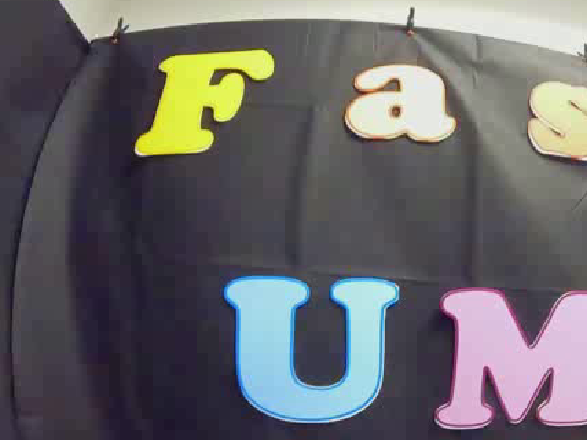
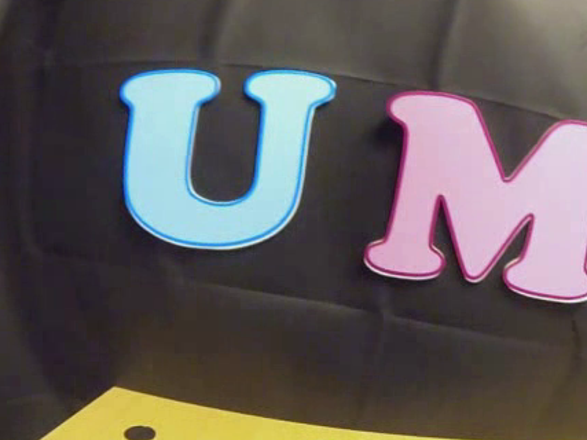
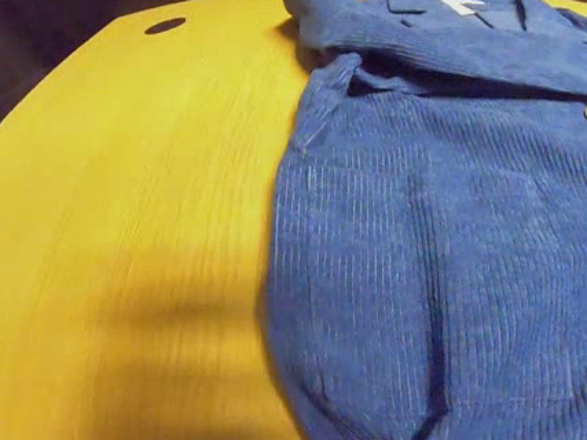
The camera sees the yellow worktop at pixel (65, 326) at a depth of eighteen centimetres.
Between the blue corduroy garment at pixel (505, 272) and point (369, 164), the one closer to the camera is the blue corduroy garment at pixel (505, 272).
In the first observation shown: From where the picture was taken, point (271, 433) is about seventy-five centimetres away.
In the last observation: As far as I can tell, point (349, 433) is twelve centimetres from the camera.
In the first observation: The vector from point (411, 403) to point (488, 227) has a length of forty-two centimetres.
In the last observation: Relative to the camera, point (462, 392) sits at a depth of twelve centimetres.
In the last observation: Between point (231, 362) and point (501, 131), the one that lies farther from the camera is point (501, 131).
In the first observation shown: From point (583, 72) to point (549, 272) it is sixty-one centimetres.
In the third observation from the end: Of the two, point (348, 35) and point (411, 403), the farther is point (348, 35).
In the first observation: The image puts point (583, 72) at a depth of eighty-eight centimetres.
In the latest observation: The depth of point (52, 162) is twenty-eight centimetres.
